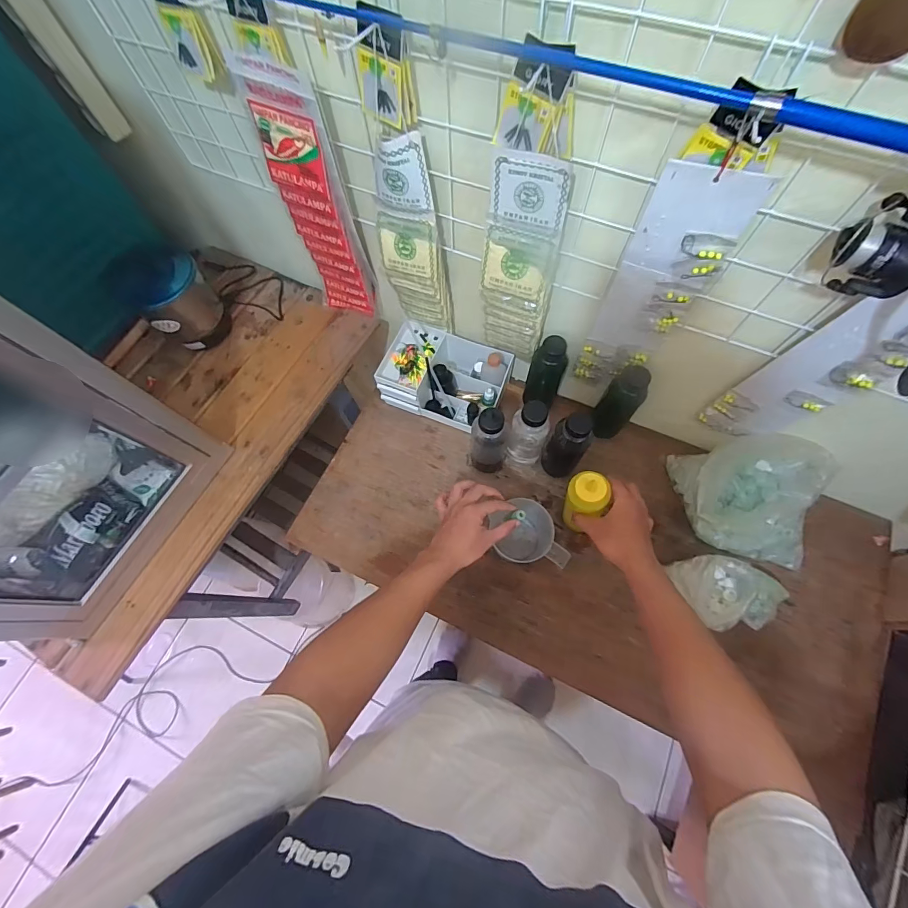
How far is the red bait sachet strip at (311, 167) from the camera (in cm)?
65.1
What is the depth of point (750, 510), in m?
0.611
